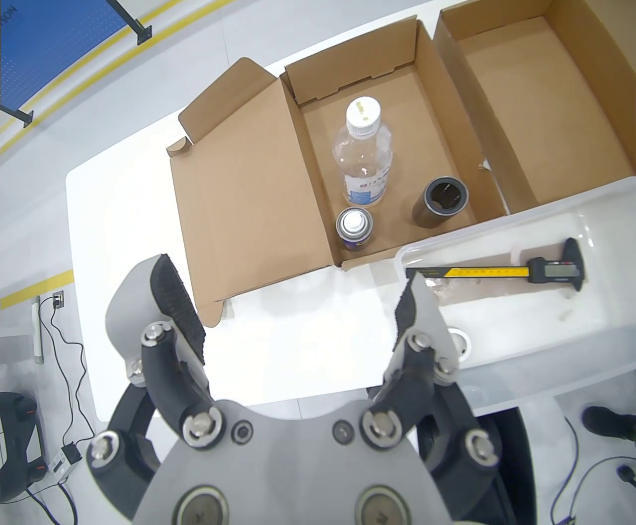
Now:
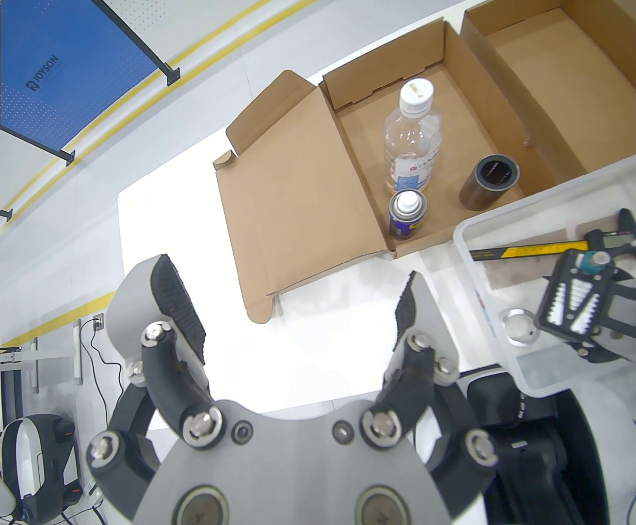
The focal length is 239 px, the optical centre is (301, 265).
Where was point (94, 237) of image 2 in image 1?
[52, 209]
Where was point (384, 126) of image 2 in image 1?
[335, 139]
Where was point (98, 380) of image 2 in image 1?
[59, 359]
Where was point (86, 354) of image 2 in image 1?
[46, 332]
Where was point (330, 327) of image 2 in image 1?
[279, 333]
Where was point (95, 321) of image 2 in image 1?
[55, 299]
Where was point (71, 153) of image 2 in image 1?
[30, 113]
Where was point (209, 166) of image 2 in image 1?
[165, 152]
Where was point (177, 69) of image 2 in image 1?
[148, 27]
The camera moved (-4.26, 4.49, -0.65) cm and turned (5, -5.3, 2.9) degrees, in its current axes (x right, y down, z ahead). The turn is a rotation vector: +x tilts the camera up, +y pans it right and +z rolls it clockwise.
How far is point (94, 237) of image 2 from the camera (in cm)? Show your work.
Match in image 1: (52, 209)
Lens distortion: too large to triangulate
Estimated depth ≈ 187.3 cm
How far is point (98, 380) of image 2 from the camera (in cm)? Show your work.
Match in image 1: (59, 359)
Lens distortion: too large to triangulate
Estimated depth ≈ 163.8 cm
